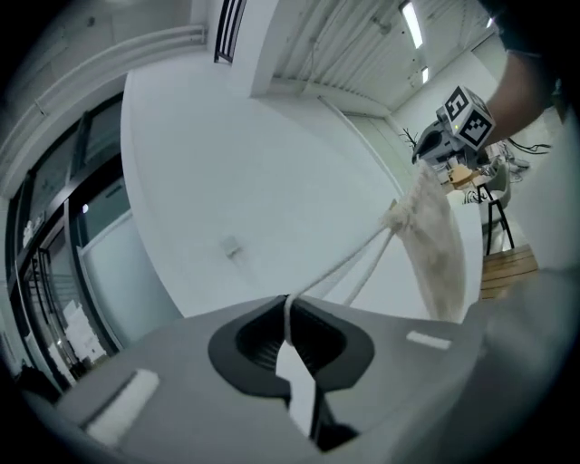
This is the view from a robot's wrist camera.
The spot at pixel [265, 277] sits 66.7 cm from the camera.
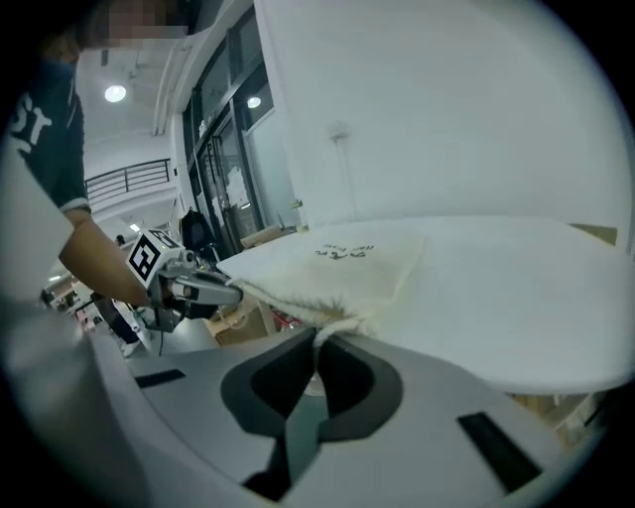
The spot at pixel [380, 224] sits 55.6 cm from the camera.
